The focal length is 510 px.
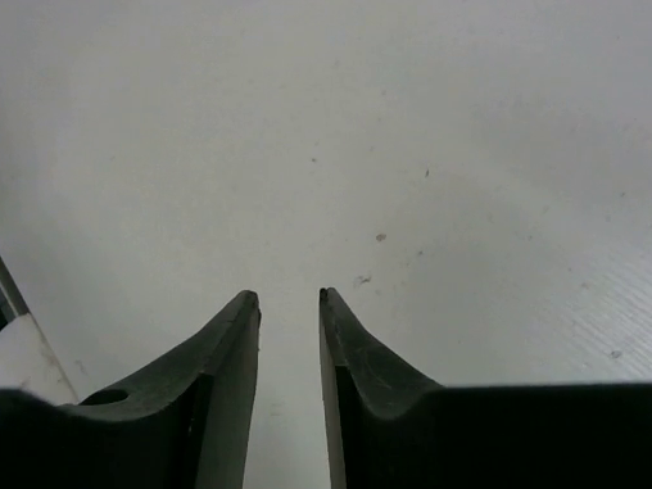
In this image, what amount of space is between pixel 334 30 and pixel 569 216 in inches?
8.10

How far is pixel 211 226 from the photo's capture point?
13.16 inches

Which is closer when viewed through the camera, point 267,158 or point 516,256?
point 516,256

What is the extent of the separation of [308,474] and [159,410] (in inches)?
8.87

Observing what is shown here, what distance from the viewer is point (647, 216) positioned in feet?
0.845

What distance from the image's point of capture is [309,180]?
324mm

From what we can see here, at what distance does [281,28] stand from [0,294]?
289 mm

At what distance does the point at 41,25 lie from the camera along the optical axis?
18.69 inches

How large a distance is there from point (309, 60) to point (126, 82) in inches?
6.38

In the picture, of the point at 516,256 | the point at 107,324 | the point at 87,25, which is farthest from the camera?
the point at 87,25

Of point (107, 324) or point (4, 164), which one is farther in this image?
point (4, 164)

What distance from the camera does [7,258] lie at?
0.382 meters

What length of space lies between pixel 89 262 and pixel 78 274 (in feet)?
0.036

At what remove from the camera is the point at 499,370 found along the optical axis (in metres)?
0.254

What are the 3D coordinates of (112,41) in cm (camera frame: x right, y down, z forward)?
(-18.8, -17.8, 43.3)

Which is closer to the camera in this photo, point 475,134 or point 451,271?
point 451,271

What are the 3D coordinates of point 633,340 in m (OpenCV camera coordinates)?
(0.143, 0.045, 0.241)

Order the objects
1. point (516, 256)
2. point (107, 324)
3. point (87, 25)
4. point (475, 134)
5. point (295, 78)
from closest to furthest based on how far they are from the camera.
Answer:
point (516, 256)
point (475, 134)
point (107, 324)
point (295, 78)
point (87, 25)

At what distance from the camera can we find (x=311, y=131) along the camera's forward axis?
33.6cm

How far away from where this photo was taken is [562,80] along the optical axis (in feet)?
0.970

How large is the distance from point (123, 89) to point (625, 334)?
1.273 feet

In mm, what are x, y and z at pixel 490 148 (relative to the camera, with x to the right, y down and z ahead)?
(95, -56, 295)

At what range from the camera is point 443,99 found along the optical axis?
315mm
